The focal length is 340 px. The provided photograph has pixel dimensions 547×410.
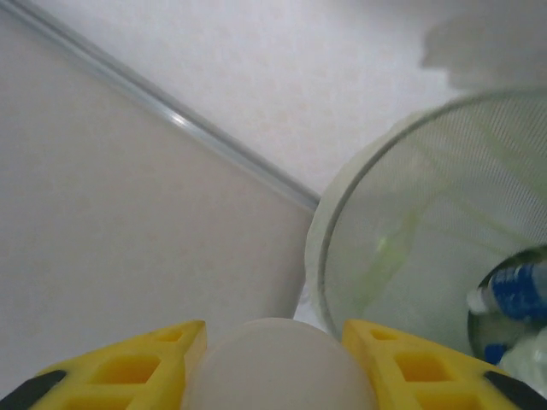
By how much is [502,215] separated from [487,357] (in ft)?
0.645

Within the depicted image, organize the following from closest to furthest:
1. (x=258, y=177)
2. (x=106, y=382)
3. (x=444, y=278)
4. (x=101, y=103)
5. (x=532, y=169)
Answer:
(x=106, y=382), (x=532, y=169), (x=444, y=278), (x=101, y=103), (x=258, y=177)

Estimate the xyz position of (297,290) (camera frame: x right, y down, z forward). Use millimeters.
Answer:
(64, 216, 877)

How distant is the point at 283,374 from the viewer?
0.233ft

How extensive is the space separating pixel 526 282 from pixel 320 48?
40.5 centimetres

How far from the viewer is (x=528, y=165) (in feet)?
0.951

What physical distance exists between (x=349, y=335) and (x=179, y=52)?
0.627 metres

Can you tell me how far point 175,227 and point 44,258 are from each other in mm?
251

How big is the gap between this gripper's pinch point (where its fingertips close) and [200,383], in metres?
0.029

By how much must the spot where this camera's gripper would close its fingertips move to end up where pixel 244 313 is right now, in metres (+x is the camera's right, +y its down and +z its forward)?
(-0.072, 0.222, 0.731)

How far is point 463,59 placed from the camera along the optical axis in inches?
16.12

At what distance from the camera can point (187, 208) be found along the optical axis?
2.555 ft

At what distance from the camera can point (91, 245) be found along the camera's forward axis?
0.658 m

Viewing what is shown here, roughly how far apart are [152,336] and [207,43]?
561 mm

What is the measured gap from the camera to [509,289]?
41.9 cm

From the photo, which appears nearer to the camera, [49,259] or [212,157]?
[49,259]

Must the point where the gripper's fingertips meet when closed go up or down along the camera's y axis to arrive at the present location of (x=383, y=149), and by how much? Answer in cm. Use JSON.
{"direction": "up", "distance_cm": 10.0}

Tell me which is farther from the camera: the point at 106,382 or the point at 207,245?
the point at 207,245

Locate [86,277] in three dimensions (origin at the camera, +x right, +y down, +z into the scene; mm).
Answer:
(-361, 134, 647)

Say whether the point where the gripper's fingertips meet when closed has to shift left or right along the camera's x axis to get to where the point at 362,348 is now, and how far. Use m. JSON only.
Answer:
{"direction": "right", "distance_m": 0.019}

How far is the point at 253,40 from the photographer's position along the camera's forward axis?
1.657ft

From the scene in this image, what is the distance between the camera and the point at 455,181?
13.74 inches

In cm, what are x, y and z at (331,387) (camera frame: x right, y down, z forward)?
(1.2, 3.7, 6.8)

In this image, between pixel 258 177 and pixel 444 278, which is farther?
pixel 258 177

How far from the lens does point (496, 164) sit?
0.310m

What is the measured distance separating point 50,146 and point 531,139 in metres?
0.736

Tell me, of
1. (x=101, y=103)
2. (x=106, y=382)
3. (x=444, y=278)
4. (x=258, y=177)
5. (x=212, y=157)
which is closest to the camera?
(x=106, y=382)
